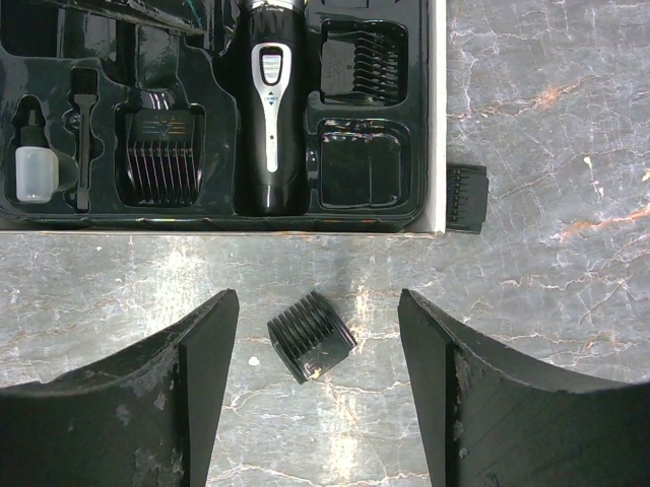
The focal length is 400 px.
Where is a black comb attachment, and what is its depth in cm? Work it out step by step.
Position in the image: (312, 340)
Edge pixels: (289, 308), (331, 367)
Apparent size = √((331 - 289)² + (367 - 308)²) = 72 px
Physical size ≈ 5.0 cm
Distance from the camera = focal length × physical size / apparent size = 400 × 5.0 / 72 = 27.8 cm
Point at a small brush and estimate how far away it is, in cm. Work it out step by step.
Position in the image: (84, 76)
Edge pixels: (84, 68), (84, 211)
Apparent size = 211 - 68 = 143 px
Physical size ≈ 8.4 cm
Distance from the camera = focal length × physical size / apparent size = 400 × 8.4 / 143 = 23.5 cm
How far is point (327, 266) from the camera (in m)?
0.286
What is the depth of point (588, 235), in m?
0.294
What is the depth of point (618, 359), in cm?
29.4
